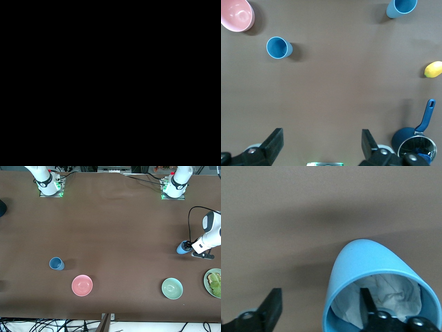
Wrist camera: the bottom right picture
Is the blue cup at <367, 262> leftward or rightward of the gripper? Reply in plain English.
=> With respect to the fingers, the blue cup at <367, 262> is located on the right.
